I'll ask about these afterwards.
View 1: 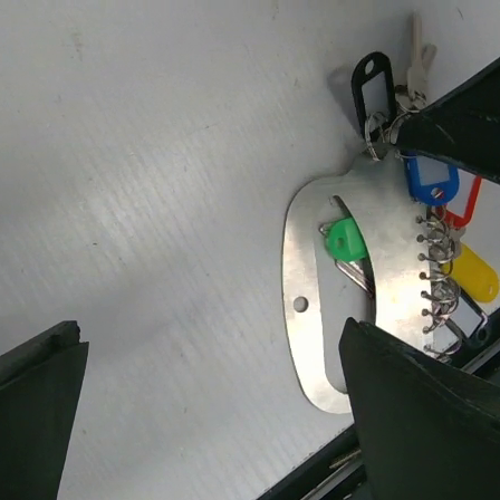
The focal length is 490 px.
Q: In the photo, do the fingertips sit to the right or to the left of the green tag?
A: left
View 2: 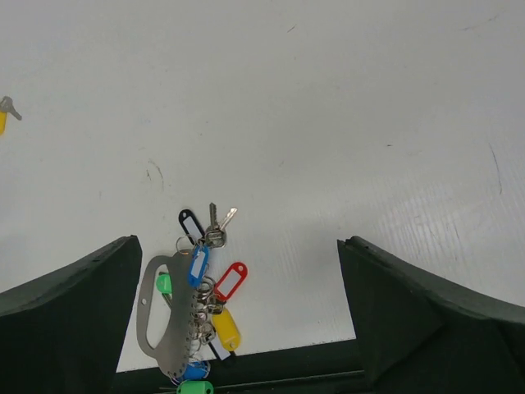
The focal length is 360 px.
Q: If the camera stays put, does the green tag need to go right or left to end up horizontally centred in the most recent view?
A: right
